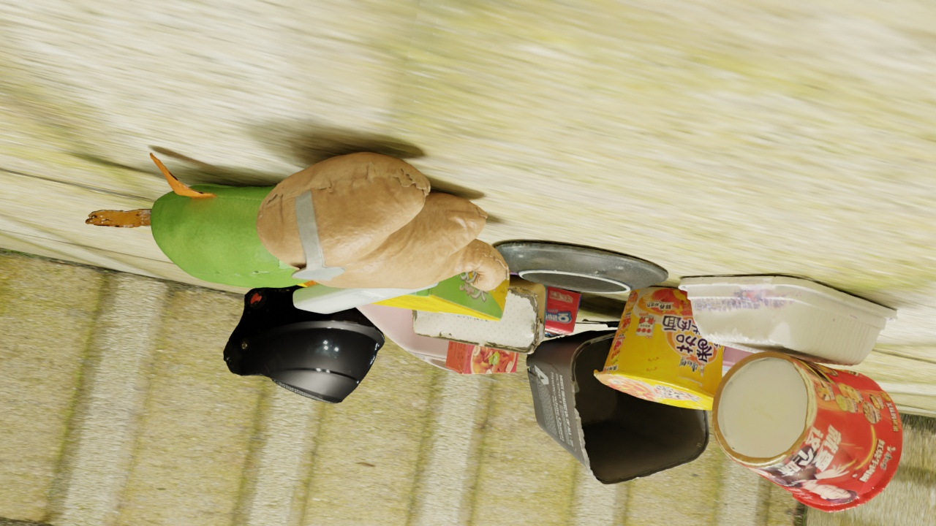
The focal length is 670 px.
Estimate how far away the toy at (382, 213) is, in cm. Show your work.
Endpoints: (257, 216), (486, 221)
True span ≈ 17.3 cm
Span in pixels = √((486 − 257)² + (221 − 216)²) = 229 px
Depth = focal length × true span ÷ span in pixels = 670 × 17.3 ÷ 229 = 50.6 cm
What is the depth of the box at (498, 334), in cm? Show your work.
Endpoints: (413, 311), (544, 334)
True span ≈ 17.0 cm
Span in pixels = √((544 − 413)² + (334 − 311)²) = 133 px
Depth = focal length × true span ÷ span in pixels = 670 × 17.0 ÷ 133 = 85.6 cm
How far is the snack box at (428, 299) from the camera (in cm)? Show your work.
Endpoints: (300, 289), (506, 298)
True span ≈ 22.9 cm
Span in pixels = √((506 − 300)² + (298 − 289)²) = 206 px
Depth = focal length × true span ÷ span in pixels = 670 × 22.9 ÷ 206 = 74.5 cm
